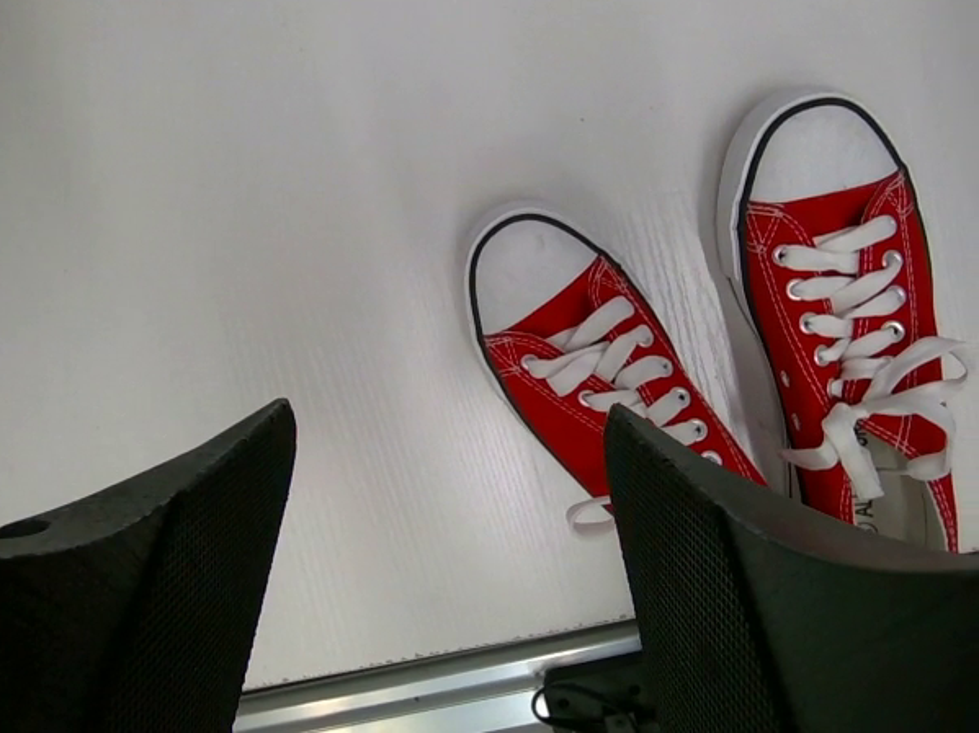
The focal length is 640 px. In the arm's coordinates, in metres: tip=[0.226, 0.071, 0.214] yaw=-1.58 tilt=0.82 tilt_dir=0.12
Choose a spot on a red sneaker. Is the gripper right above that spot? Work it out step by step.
Red sneaker: at (821, 231)
Where the gripper would land: (500, 355)
Error right in the image ≈ 0.144 m
Error up in the image ≈ 0.059 m
Image right, in the arm's axes = (cos(yaw), sin(yaw)) = (cos(-1.58), sin(-1.58)) = (-0.009, -1.000)
Image up, in the arm's axes = (-sin(yaw), cos(yaw)) = (1.000, -0.009)
Move = error right × image right + error up × image up = 0.144 × (-0.009, -1.000) + 0.059 × (1.000, -0.009) = (0.058, -0.145) m
New position = tip + move = (0.226, 0.071) + (0.058, -0.145) = (0.284, -0.074) m
Distance to move = √(0.058² + (-0.145)²) = 0.156 m
Lined up (within 0.02 m)? 0.156 ≥ 0.02, so no
